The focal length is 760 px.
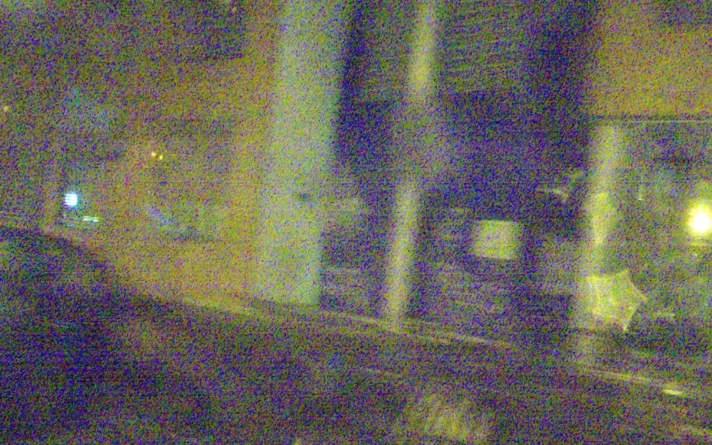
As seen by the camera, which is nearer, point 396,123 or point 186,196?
point 396,123

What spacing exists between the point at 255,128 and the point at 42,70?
40.4 ft

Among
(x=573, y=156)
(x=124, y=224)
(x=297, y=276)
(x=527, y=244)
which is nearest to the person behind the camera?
(x=527, y=244)

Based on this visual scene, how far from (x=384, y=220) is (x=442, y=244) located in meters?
1.57

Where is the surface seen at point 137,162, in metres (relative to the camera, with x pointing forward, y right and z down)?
(18.02, -4.89, -1.27)

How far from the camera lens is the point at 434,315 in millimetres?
13565

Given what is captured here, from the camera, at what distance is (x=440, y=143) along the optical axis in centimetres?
1400

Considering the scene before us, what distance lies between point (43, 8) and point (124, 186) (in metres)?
15.1

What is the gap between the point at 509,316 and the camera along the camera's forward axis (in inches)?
487

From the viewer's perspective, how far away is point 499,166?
12889mm

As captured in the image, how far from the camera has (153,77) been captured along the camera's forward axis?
17923 mm

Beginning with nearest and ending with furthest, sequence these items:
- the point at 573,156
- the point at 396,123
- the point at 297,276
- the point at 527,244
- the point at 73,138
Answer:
1. the point at 527,244
2. the point at 573,156
3. the point at 396,123
4. the point at 297,276
5. the point at 73,138

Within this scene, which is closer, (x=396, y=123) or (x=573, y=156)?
(x=573, y=156)

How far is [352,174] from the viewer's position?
15.7 meters

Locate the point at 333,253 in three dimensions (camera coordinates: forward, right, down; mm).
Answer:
(15848, -434, 632)

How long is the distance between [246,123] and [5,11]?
1258 centimetres

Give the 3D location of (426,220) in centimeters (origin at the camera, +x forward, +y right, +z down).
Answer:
(1401, 132, -3)

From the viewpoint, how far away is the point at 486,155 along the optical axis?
13124 millimetres

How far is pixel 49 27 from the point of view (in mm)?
3662

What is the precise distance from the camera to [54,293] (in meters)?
6.13

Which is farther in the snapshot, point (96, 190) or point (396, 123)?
point (96, 190)

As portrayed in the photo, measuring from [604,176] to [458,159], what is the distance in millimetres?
2966

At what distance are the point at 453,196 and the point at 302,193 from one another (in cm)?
410
